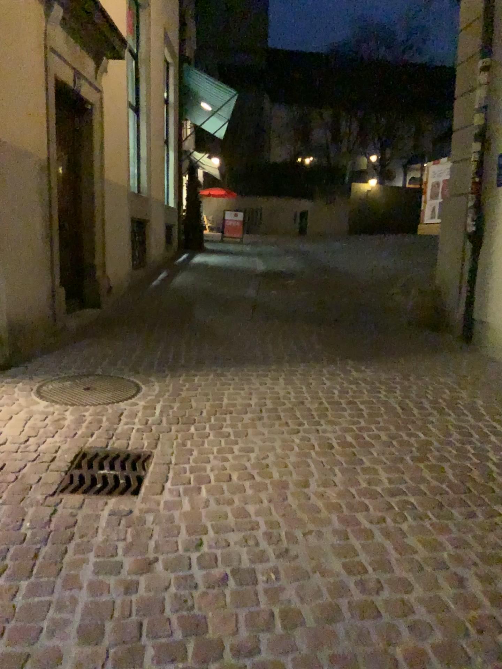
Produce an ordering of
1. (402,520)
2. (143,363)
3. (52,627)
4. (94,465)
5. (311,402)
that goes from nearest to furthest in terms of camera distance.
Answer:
(52,627) < (402,520) < (94,465) < (311,402) < (143,363)

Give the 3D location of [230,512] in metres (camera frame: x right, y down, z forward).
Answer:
(-0.09, 0.79, 2.38)

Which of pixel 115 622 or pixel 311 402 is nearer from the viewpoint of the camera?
pixel 115 622

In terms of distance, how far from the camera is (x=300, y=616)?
176cm

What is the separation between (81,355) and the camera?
4.59 m

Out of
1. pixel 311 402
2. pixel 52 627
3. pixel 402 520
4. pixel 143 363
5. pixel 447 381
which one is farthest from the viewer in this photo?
pixel 143 363

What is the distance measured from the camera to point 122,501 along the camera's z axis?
8.07 feet

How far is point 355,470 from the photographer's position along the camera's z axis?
2.76 m

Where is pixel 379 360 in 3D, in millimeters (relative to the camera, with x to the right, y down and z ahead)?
(1075, 279, 4617)

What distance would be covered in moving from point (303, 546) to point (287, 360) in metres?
2.49

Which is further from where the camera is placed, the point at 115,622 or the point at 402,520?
the point at 402,520

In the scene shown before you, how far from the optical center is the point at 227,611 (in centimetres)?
178

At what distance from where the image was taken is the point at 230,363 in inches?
176

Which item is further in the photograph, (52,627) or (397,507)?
(397,507)

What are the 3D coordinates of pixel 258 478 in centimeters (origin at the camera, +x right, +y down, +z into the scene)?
(4, 73, 269)

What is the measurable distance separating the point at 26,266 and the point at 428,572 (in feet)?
12.3

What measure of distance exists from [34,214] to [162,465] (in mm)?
2660

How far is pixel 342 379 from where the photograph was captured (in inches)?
164

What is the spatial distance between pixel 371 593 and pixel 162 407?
2.02m

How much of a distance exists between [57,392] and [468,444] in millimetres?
2624

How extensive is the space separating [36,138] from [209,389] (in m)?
2.45

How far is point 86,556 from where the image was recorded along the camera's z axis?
6.75 ft

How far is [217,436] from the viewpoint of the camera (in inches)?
125
